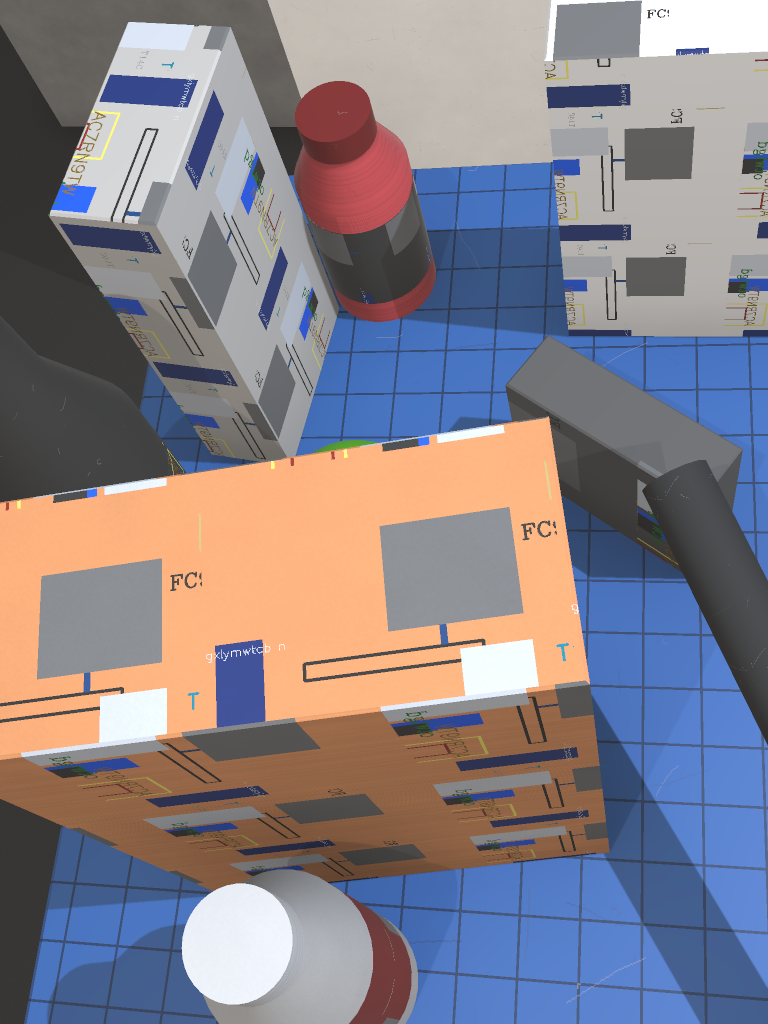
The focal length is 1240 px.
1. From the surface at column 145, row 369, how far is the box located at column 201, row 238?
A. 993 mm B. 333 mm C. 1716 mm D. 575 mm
A.
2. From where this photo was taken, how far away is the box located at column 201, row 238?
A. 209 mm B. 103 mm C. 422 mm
C.
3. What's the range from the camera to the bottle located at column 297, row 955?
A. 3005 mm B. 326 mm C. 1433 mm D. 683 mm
B.
